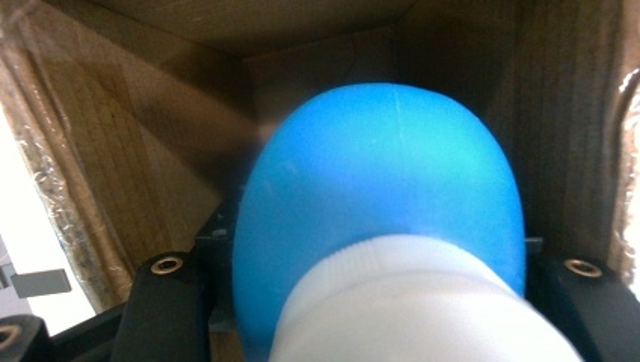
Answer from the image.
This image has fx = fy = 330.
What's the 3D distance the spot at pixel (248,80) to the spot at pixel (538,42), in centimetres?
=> 16.1
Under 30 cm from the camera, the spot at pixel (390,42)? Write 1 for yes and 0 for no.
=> 1
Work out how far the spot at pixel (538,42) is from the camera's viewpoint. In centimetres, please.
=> 6.9
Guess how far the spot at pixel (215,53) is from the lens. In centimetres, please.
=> 14.8
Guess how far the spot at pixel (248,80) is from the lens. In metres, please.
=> 0.199
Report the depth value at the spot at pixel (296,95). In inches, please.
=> 8.1
